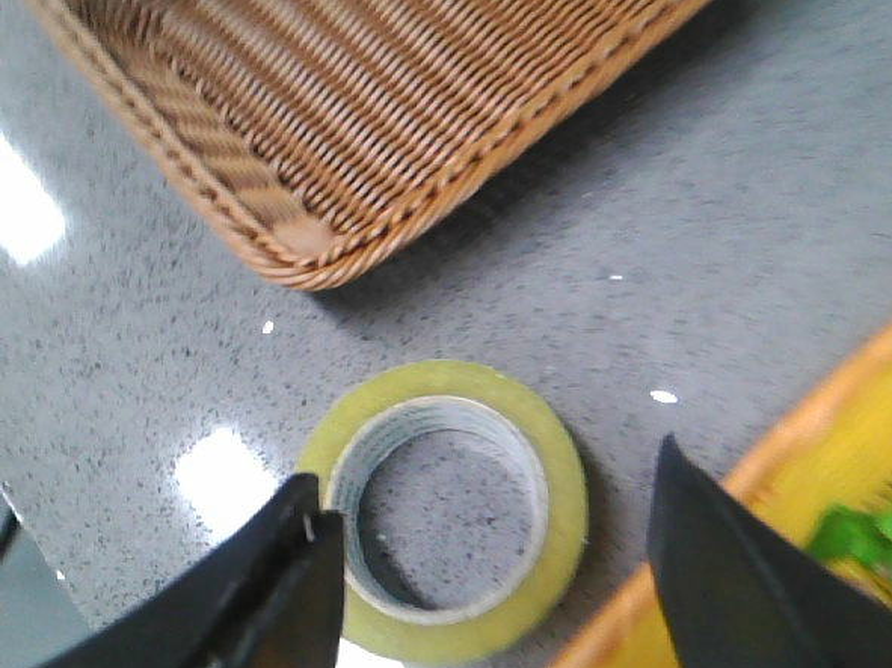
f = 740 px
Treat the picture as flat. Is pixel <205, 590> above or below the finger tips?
below
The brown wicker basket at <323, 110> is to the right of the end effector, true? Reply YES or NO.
NO
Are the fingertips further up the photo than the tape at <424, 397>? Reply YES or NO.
NO
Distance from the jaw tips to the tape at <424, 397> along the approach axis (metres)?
0.159 metres
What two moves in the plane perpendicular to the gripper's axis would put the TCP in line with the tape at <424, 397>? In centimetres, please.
2.5 centimetres to the left, 5.8 centimetres down
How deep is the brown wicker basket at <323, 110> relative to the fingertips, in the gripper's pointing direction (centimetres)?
28.4 centimetres
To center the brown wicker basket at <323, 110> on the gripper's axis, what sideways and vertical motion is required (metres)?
0.082 metres to the left, 0.038 metres up
